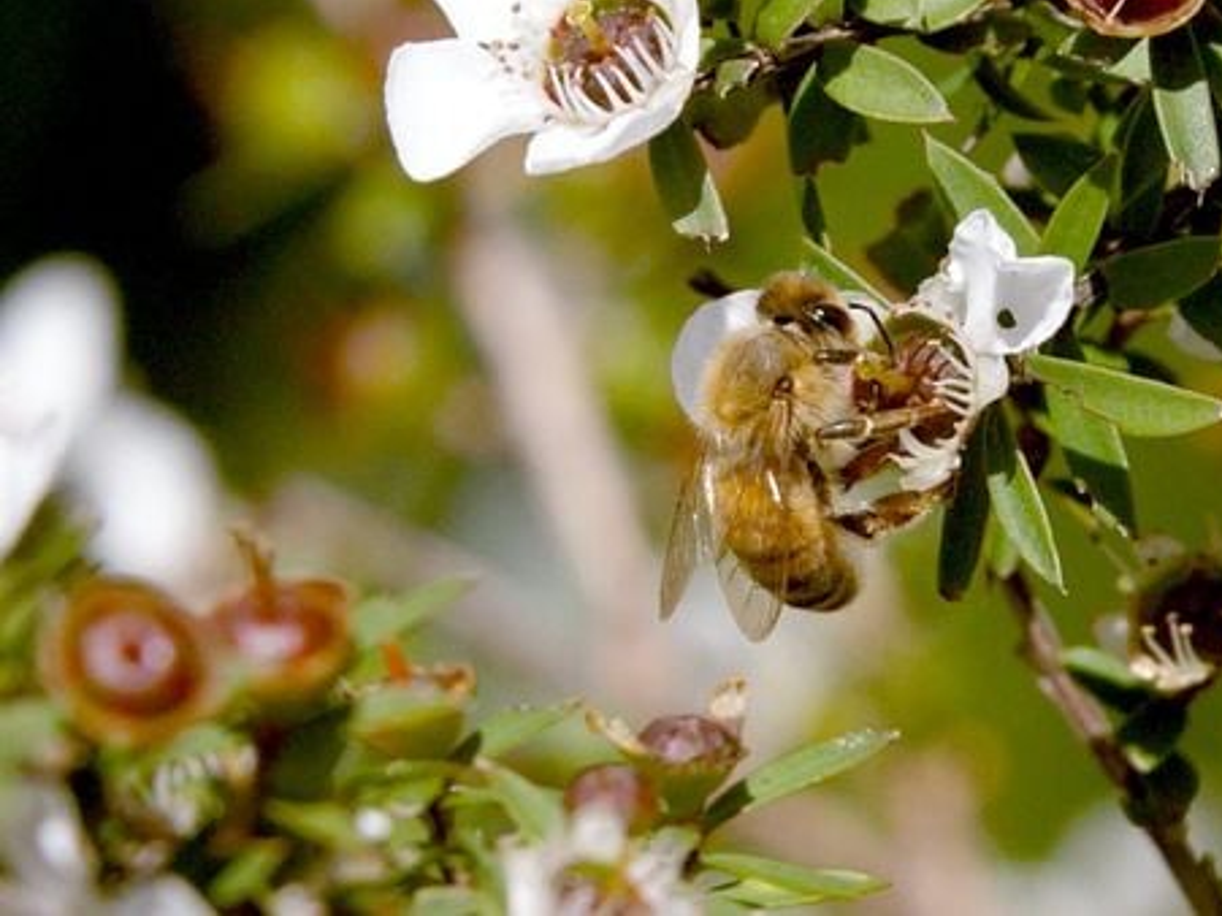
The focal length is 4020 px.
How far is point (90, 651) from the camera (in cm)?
14.1
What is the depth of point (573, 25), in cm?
14.9
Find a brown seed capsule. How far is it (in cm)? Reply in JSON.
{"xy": [125, 662], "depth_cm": 14.0}
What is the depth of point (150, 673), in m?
0.14
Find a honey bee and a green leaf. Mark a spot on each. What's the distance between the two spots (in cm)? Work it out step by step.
Honey bee: pixel (797, 453), depth ~ 15.9 cm
Green leaf: pixel (1128, 397), depth ~ 14.3 cm
Offset across the image ~ 1.3 cm
Depth offset = 15.9 - 14.3 = 1.6 cm
Straight-line distance = sqrt(offset across the image**2 + depth offset**2) = sqrt(1.3**2 + 1.6**2) = 2.1 cm
